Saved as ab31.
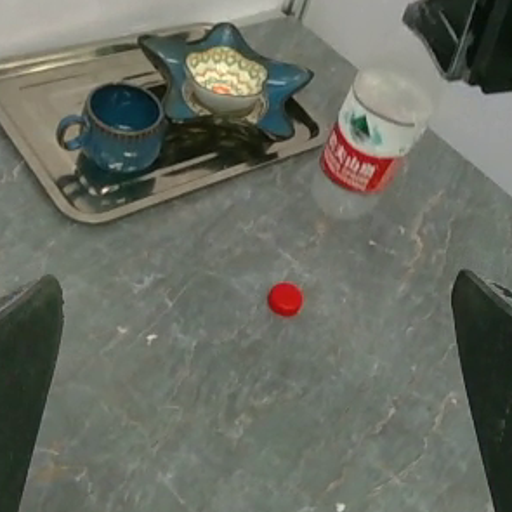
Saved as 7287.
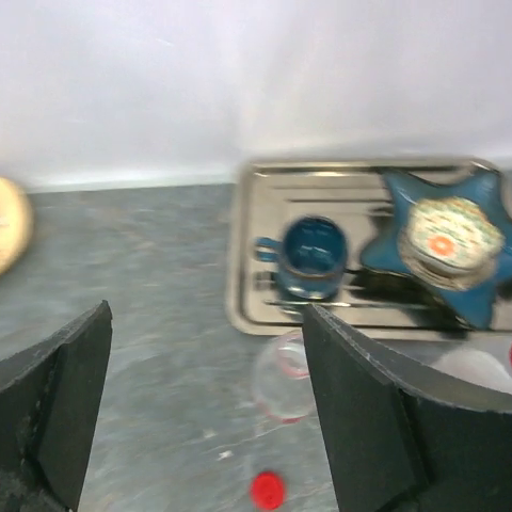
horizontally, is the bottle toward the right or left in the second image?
Right

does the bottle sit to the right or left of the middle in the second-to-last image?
Right

